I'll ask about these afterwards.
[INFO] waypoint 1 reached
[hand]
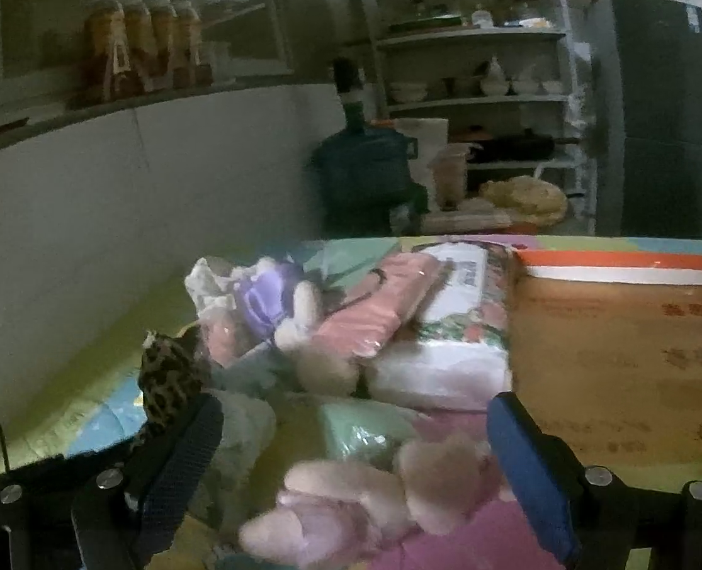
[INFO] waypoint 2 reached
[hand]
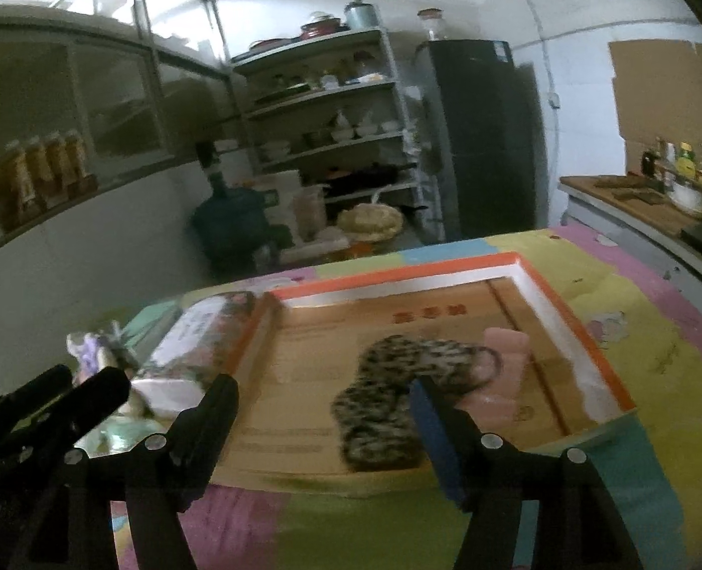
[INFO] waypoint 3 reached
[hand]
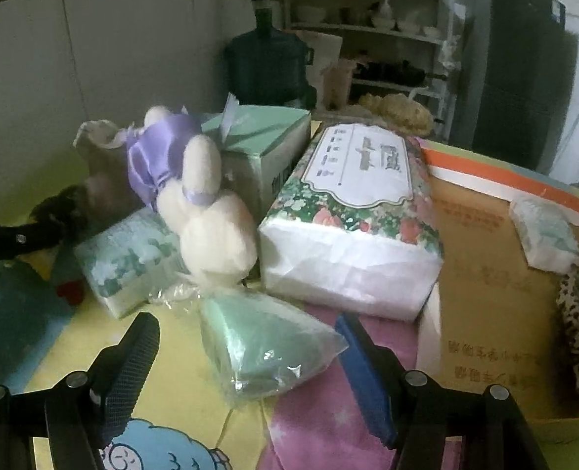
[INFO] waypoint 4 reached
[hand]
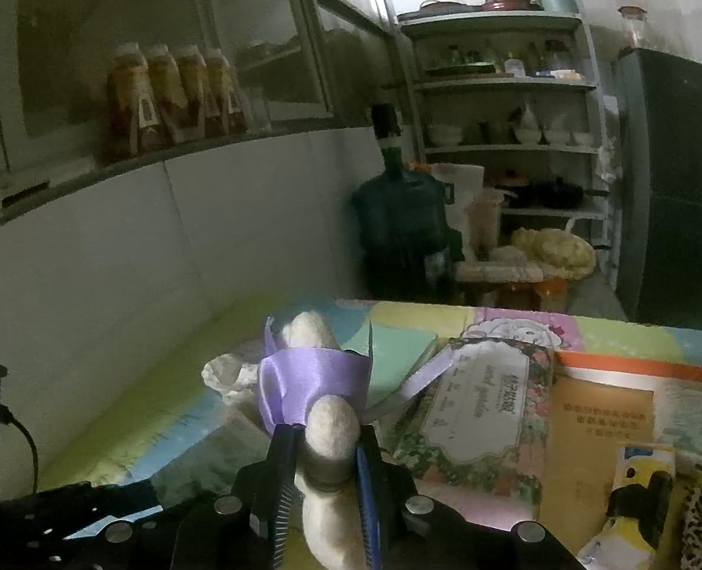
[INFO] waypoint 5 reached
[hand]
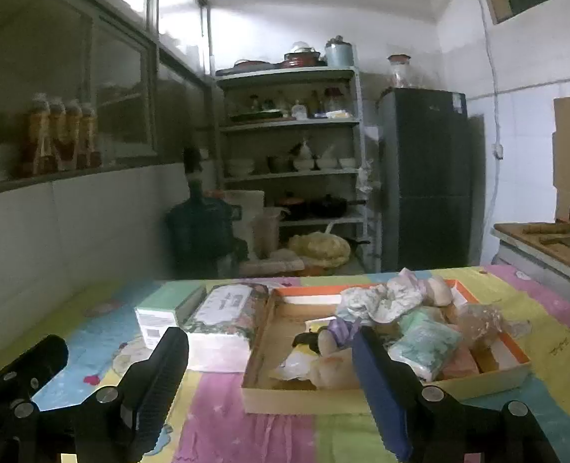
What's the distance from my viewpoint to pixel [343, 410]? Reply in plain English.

The depth at pixel [343, 410] is 24.4 centimetres.

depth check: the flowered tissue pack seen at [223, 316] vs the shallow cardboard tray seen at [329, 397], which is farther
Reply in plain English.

For the flowered tissue pack seen at [223, 316] versus the shallow cardboard tray seen at [329, 397], the deeper object is the flowered tissue pack.

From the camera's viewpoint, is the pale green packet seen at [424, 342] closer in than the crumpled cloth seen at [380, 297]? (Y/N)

Y

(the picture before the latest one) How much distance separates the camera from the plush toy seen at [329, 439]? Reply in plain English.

As far as I can tell, the plush toy seen at [329, 439] is 10.5 centimetres from the camera.

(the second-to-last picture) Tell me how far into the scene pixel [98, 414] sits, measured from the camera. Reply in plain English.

As far as I can tell, pixel [98, 414] is 33.9 centimetres from the camera.

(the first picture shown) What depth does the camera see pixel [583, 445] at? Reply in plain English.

Along the camera's viewing axis, pixel [583, 445] is 17.2 centimetres out.

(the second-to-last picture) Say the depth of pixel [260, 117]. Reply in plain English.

The camera sees pixel [260, 117] at a depth of 65.6 centimetres.

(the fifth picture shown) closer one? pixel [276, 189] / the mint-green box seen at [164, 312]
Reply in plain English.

Of pixel [276, 189] and the mint-green box seen at [164, 312], the lower depth value goes to the mint-green box seen at [164, 312].

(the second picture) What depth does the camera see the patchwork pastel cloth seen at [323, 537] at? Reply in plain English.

The distance between the lens and the patchwork pastel cloth seen at [323, 537] is 13.4 centimetres.

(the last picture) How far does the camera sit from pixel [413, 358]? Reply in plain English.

The z-distance from the camera to pixel [413, 358] is 25.1 centimetres.

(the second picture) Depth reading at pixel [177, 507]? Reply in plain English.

From where the picture was taken, pixel [177, 507] is about 5.2 centimetres away.

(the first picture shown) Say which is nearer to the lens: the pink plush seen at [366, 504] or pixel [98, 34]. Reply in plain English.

Between the pink plush seen at [366, 504] and pixel [98, 34], the one that comes first in depth is the pink plush seen at [366, 504].

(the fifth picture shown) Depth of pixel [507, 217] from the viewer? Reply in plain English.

The distance between the lens and pixel [507, 217] is 166.5 centimetres.

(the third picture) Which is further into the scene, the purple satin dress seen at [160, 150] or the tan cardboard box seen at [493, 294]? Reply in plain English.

When the purple satin dress seen at [160, 150] and the tan cardboard box seen at [493, 294] are compared by camera distance, the farther is the tan cardboard box.

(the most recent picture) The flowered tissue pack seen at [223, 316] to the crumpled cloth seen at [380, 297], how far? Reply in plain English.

The estimated distance from the crumpled cloth seen at [380, 297] to the flowered tissue pack seen at [223, 316] is 18.2 centimetres.

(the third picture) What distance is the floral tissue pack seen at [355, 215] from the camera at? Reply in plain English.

The floral tissue pack seen at [355, 215] sits 12.8 centimetres from the camera.

